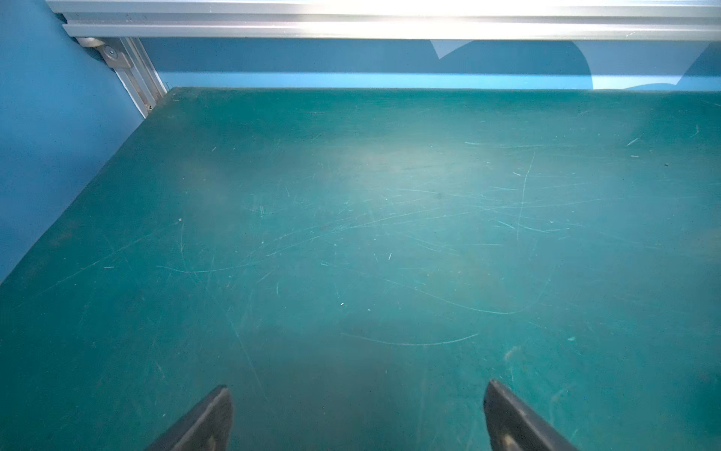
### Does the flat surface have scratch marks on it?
Yes, quite a few.

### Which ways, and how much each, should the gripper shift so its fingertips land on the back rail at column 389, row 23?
right: 4cm, up: 16cm and forward: 29cm

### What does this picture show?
It shows an empty, scratched green work surface with a silver metal rail across the back, blue panels around it, and two dark gripper tips at the bottom edge.

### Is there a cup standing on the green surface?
No, there is no cup on the green surface.

